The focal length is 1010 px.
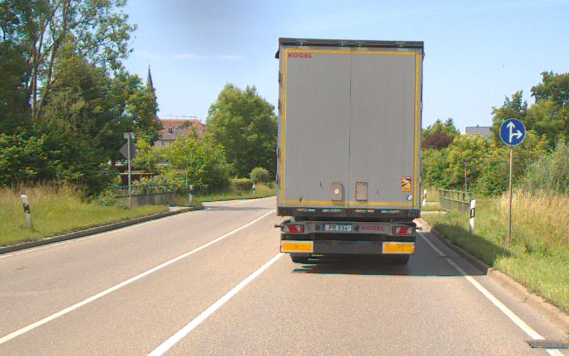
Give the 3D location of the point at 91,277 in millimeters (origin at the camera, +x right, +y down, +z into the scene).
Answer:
(-3152, 1555, 17058)

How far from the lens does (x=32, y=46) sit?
52.5 m

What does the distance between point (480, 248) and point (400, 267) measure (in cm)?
242

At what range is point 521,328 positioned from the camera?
11.0 metres

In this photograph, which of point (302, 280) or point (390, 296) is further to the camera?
point (302, 280)

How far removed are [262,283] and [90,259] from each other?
603cm

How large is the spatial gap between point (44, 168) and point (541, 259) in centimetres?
2899

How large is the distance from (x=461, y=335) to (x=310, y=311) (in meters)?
2.66

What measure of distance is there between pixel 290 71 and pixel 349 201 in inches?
92.2

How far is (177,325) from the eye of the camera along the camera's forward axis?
36.9ft

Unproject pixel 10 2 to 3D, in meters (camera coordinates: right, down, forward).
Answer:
(-12.12, -7.47, 46.80)

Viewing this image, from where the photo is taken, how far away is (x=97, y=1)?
5450 cm

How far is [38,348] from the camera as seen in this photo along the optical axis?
31.8ft

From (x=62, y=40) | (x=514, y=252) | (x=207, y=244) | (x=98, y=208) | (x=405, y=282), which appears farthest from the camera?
(x=62, y=40)

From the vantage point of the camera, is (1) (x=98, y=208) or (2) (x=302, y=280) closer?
(2) (x=302, y=280)

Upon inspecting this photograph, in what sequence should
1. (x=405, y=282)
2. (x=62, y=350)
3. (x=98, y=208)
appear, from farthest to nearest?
(x=98, y=208) > (x=405, y=282) > (x=62, y=350)

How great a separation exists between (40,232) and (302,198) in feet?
38.0

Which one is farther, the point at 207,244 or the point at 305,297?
the point at 207,244

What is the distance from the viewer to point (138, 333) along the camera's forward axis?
10.6 metres

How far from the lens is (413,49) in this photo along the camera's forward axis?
1723 centimetres

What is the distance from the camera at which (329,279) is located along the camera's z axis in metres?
16.7

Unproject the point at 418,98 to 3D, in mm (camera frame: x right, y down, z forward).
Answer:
(2250, -1276, 16921)

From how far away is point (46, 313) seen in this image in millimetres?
12390
